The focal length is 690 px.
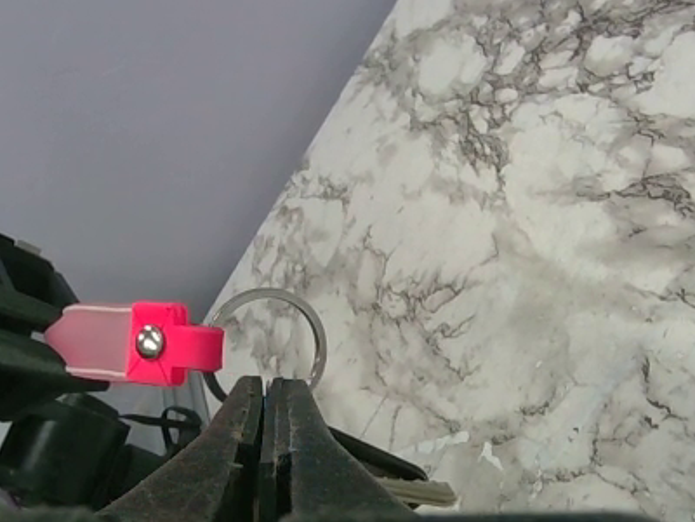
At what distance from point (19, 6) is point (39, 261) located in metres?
0.523

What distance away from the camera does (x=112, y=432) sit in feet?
1.589

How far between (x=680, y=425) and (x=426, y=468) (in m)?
0.126

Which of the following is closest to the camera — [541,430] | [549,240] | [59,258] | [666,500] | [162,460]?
[666,500]

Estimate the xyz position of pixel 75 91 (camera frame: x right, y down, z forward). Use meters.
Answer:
(-0.277, -0.172, 0.690)

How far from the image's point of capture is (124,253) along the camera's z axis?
75.2cm

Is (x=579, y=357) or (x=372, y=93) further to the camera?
(x=372, y=93)

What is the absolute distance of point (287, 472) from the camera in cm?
9.0

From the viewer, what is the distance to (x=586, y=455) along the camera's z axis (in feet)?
0.831

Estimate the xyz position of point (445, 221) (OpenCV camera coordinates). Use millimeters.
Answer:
(58, -23, 419)

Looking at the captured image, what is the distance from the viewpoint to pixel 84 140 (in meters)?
0.706

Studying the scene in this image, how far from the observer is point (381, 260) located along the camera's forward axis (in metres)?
0.464

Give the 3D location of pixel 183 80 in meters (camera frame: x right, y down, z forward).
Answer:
(-0.172, -0.187, 0.715)

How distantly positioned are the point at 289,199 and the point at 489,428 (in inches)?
17.19

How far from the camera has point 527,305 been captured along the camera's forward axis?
0.322 metres

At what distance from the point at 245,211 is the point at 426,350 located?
1.460 feet

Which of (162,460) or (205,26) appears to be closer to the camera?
(162,460)

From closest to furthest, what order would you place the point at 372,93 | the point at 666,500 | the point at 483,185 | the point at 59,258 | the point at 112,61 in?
the point at 666,500 → the point at 483,185 → the point at 372,93 → the point at 112,61 → the point at 59,258

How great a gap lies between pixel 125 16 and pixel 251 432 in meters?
0.670

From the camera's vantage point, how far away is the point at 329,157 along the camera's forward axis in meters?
0.656

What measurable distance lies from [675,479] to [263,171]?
602 mm

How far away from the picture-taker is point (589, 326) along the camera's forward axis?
0.932 ft

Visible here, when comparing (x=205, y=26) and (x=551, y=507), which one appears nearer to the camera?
(x=551, y=507)
